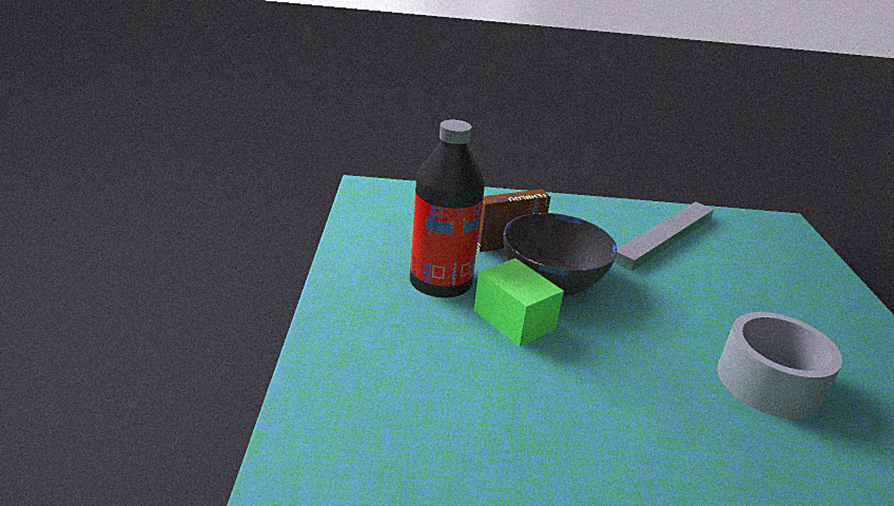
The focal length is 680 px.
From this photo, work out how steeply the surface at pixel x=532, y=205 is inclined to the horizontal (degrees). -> 90
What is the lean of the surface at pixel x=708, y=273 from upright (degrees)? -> 90
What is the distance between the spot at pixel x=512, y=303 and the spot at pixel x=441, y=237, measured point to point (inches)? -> 4
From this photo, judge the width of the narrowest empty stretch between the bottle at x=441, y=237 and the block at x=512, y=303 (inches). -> 1
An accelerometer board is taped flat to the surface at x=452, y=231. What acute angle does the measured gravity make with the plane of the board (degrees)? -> 0
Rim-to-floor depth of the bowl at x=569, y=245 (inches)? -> 2
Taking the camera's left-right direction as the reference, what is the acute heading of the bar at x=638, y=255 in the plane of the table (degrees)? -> 46
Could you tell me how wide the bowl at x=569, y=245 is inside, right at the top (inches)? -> 5
